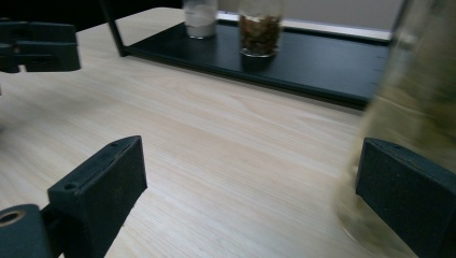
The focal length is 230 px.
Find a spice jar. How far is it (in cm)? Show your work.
Location: (260, 12)
Opposite edges: (240, 28), (281, 28)
Span in the image = 281 - 240 = 41 px
Actual span: about 5.8 cm
Distance = focal length * actual span / span in the image = 230 * 5.8 / 41 = 32.5 cm
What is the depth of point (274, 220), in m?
0.160
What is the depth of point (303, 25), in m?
0.489
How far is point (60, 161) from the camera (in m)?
0.210
